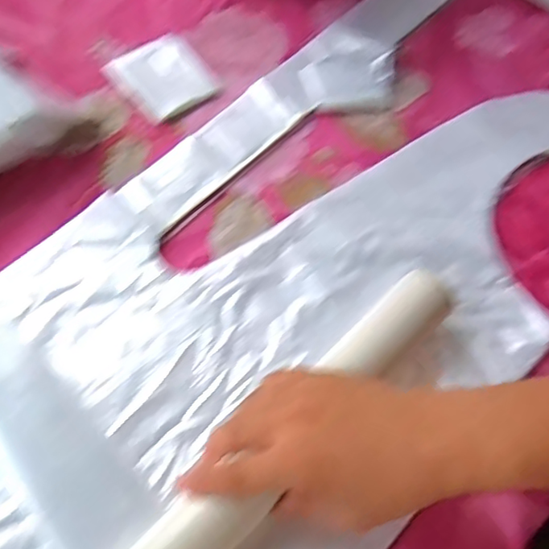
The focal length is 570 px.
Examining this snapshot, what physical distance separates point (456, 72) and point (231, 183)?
240mm

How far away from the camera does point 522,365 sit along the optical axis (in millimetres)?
379

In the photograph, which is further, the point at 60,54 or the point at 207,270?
the point at 60,54

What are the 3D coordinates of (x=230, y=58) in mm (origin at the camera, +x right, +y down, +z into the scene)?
(-39, -193, 507)

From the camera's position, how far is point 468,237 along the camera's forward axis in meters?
0.423

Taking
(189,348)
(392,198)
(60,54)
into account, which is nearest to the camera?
(189,348)

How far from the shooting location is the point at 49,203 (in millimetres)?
445

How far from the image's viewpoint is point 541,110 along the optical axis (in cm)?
48.3

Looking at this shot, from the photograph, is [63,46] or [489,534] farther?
[63,46]

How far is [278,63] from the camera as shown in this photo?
1.676 ft

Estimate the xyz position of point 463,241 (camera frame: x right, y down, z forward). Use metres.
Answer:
(0.140, -0.024, 0.420)

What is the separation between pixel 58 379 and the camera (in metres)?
0.361

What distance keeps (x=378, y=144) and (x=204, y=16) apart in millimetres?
208

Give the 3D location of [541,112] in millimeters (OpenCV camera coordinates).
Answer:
(227, -138, 483)

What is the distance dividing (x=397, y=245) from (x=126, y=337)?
0.204 metres

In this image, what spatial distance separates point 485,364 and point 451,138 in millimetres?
190

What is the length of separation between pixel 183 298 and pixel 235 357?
57mm

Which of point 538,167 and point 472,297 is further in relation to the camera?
point 538,167

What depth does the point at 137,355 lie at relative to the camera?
0.379 m

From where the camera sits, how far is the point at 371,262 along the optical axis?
1.349 ft

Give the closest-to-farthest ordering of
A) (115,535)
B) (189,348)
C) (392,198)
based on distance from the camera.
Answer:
(115,535) < (189,348) < (392,198)

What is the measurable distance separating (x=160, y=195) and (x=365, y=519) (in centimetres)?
27.1

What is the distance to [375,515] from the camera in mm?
278
